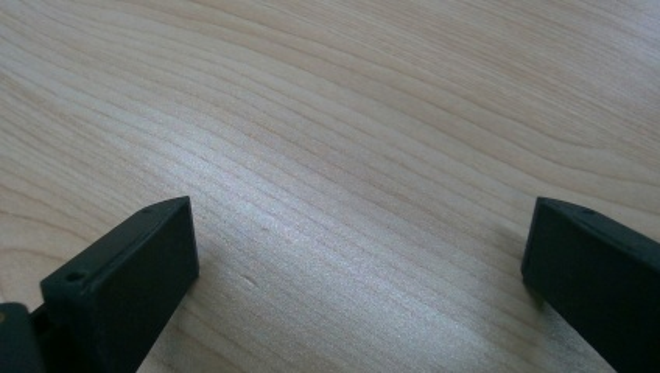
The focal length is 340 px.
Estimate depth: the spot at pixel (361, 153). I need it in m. 0.113 m
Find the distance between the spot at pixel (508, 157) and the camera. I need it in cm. 11.2 cm
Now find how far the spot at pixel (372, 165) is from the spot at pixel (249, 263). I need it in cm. 4.9 cm
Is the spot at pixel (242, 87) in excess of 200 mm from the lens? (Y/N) N
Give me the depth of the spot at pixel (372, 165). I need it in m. 0.111 m
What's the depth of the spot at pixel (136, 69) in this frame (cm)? 13.1 cm
